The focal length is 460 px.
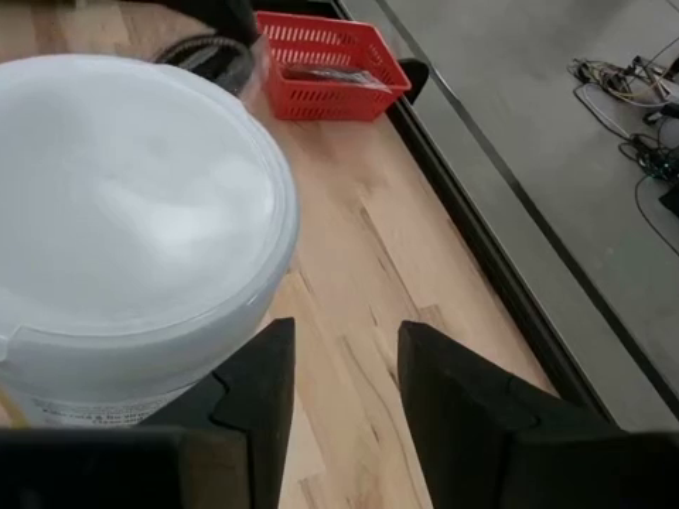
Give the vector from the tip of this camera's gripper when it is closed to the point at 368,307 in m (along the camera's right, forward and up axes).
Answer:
(0.022, 0.282, -0.026)

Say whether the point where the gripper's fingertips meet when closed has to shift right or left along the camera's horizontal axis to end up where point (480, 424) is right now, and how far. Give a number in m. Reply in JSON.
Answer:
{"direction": "right", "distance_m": 0.018}

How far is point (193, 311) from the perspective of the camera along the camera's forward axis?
0.359 feet

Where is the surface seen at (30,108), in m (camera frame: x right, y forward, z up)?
(-0.088, 0.124, 0.042)

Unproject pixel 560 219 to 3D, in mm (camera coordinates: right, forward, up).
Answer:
(980, 2123, 154)

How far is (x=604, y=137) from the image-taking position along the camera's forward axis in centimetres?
272.1

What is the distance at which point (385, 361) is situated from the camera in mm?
369

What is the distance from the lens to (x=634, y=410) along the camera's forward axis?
5.384 ft

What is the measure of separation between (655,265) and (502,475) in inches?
100.28

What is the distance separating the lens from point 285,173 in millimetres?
145

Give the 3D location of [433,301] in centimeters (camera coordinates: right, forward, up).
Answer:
(8.4, 42.1, -4.3)

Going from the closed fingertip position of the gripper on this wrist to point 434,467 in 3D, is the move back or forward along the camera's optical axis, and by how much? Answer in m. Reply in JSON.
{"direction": "back", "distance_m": 0.025}

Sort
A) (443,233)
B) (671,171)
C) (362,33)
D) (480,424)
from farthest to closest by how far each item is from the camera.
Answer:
(671,171), (362,33), (443,233), (480,424)

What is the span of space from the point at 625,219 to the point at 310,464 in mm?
2467

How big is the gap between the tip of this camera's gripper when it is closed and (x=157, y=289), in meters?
0.05

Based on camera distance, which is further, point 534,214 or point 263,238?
point 534,214

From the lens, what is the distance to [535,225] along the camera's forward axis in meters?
2.03

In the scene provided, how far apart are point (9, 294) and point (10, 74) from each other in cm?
7.4

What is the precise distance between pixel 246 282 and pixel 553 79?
3.29 metres

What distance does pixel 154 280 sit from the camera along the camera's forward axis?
4.38 inches

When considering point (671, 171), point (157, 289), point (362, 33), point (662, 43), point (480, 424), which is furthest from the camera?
point (662, 43)

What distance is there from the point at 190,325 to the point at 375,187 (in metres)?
0.39

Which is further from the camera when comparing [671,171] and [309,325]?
[671,171]

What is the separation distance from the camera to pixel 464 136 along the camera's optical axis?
2.23 meters

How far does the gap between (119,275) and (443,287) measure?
0.36 m

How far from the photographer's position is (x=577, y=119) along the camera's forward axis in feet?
8.96

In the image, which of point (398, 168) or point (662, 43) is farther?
point (662, 43)
